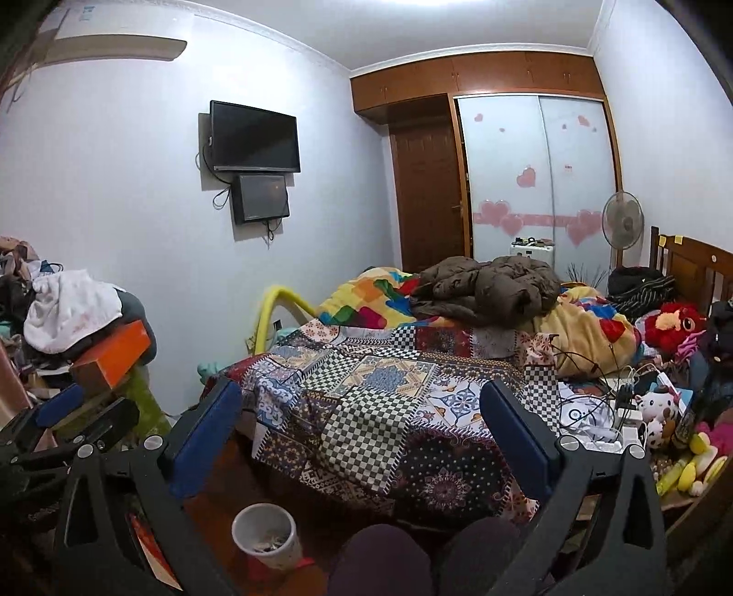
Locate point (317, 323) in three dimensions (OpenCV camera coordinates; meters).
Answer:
(-0.179, 0.092, 1.255)

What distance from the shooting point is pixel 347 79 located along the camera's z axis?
2.275 m

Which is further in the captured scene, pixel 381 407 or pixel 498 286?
pixel 498 286

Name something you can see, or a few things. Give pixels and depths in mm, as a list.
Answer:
- brown jacket [484, 284]: 831 mm

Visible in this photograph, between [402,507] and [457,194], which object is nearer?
[402,507]

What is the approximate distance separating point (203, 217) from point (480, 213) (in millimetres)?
2162

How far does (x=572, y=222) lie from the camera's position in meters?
1.847

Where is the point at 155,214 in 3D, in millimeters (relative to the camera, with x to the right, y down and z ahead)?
(-963, -421, 1054)

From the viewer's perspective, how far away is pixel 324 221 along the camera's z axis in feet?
7.249

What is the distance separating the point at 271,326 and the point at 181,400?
30.36 inches

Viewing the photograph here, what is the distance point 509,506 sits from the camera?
1.273 feet

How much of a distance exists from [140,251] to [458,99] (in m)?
2.680

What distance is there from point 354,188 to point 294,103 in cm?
103.5

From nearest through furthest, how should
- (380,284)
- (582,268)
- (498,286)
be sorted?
(498,286) < (380,284) < (582,268)

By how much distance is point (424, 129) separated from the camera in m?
2.734

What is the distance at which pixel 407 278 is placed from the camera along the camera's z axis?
1.526 meters

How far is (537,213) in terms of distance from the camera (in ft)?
6.548

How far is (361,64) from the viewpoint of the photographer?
213.7 cm
